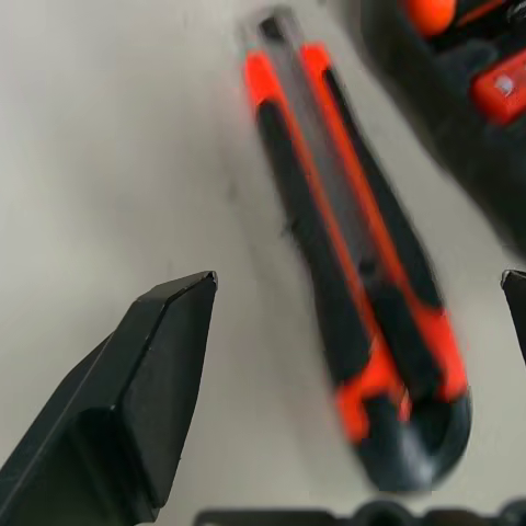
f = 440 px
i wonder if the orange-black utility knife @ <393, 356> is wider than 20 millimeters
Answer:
yes
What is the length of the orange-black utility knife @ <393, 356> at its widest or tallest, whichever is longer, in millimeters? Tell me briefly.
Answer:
Tip to tip, the orange-black utility knife @ <393, 356> measures about 151 millimeters.
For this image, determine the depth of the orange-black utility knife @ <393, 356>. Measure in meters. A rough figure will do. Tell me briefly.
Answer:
The orange-black utility knife @ <393, 356> has a depth from the camera of 0.12 meters.
